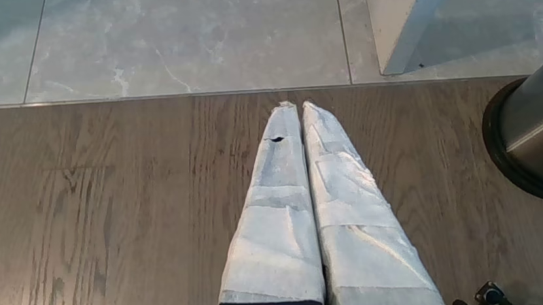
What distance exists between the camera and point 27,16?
0.864 metres

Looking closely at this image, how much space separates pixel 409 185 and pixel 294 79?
284mm

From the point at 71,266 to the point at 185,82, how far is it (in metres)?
0.374

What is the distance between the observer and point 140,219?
701mm

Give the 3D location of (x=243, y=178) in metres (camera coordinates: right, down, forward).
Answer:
(-0.049, 0.044, 0.729)

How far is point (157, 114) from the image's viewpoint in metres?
0.774

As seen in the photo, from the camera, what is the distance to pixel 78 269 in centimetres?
67.1

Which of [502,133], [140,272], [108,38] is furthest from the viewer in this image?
[108,38]

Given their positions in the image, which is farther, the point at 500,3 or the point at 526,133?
the point at 500,3

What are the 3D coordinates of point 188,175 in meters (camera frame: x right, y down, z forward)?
(-0.144, 0.039, 0.731)

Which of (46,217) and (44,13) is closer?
(46,217)

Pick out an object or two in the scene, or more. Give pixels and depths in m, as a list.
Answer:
- steel bin (537,133): 0.651 m

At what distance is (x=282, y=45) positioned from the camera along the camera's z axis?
0.837 metres

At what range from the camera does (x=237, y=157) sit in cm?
74.7

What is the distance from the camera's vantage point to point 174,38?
84.4 centimetres

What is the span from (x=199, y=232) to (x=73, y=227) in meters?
0.208

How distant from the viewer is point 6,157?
2.430 ft

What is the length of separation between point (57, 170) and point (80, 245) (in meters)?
0.144
